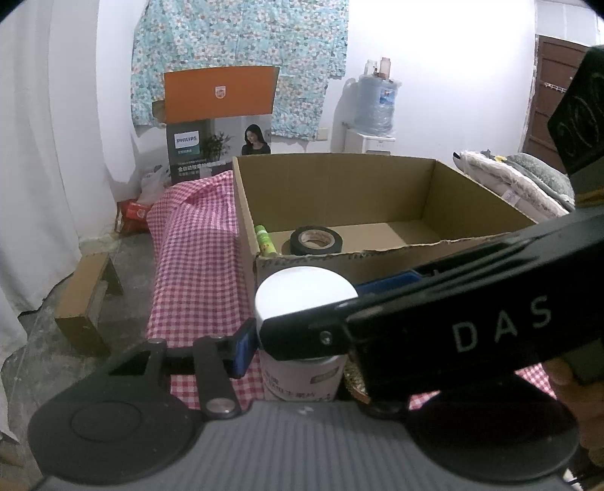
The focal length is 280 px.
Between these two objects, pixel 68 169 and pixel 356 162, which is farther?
pixel 68 169

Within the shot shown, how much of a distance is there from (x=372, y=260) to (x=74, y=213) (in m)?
1.525

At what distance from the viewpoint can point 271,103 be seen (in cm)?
104.3

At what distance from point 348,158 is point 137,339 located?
80.7 centimetres

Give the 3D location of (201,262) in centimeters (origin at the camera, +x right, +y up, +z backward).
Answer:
(-12.1, -0.5, -32.2)

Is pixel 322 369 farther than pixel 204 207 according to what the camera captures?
No

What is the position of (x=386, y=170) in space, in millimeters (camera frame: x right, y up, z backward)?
(120, 127, -382)

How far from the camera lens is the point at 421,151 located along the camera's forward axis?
6.605 ft

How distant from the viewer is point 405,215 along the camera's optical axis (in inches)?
17.20

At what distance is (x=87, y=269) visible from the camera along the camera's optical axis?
729 mm

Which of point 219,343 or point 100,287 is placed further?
point 100,287

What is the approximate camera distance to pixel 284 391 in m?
0.139

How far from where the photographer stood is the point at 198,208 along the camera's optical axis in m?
0.435

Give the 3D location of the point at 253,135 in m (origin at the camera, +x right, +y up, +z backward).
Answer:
(-0.210, 0.519, -1.095)

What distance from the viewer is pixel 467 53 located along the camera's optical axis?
1564mm

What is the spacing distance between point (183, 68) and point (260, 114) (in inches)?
33.66

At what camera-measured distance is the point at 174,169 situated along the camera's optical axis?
1.036m

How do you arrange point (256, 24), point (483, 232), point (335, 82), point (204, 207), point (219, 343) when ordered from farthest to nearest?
1. point (335, 82)
2. point (256, 24)
3. point (204, 207)
4. point (483, 232)
5. point (219, 343)

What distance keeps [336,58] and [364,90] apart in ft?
0.964

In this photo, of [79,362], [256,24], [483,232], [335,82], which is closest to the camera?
[483,232]

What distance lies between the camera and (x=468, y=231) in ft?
1.138

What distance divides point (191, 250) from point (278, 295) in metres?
0.247

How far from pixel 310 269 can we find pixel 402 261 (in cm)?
7.1
